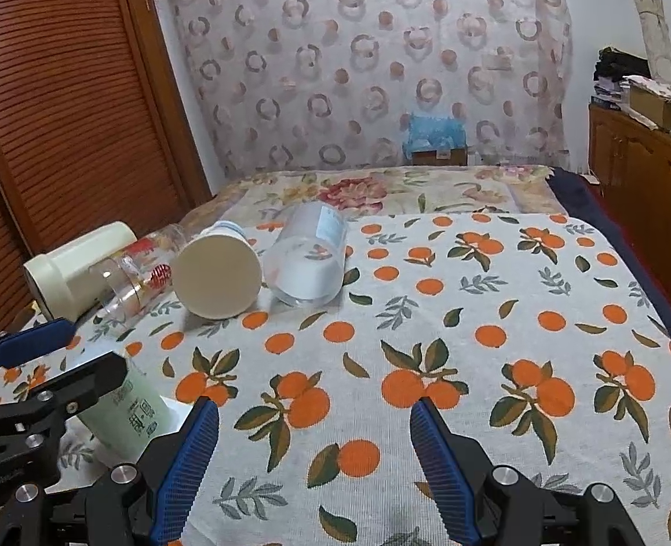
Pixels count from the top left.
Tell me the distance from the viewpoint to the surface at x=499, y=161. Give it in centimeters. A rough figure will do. 189cm
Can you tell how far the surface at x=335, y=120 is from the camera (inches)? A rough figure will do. 80in
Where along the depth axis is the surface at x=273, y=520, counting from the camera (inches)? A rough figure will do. 5in
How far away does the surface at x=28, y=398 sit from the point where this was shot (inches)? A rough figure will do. 4in
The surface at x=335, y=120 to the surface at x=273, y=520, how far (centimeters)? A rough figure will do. 217cm
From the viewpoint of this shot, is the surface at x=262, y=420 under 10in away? yes
